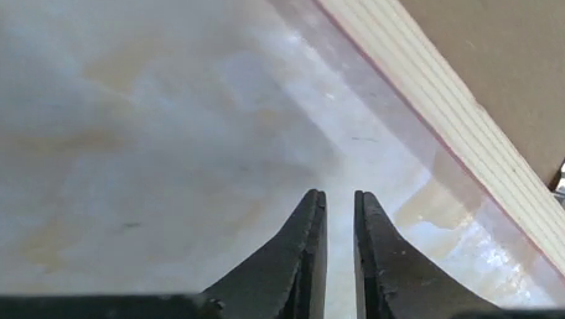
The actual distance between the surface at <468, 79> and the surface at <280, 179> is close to 6.5 centimeters.
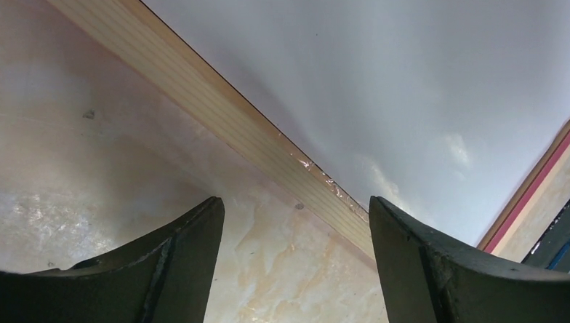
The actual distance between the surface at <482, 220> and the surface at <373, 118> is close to 16.6 centimeters.
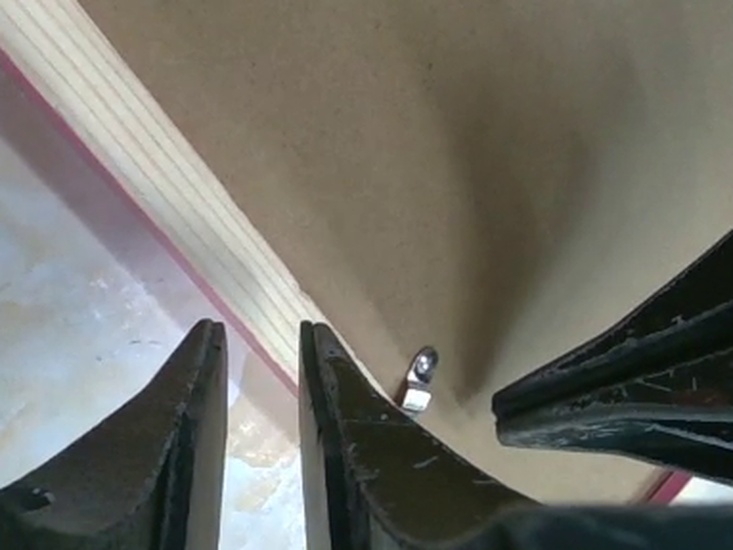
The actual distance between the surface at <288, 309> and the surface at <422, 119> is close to 5.1 centimeters.
